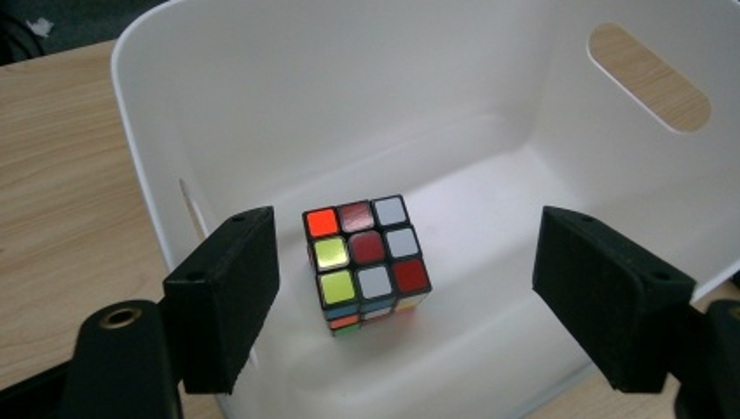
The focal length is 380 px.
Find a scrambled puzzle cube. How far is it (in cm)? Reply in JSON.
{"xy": [374, 283], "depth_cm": 18.7}
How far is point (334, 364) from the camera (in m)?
0.222
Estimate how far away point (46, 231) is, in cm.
25.2
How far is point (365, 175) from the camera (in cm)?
28.3
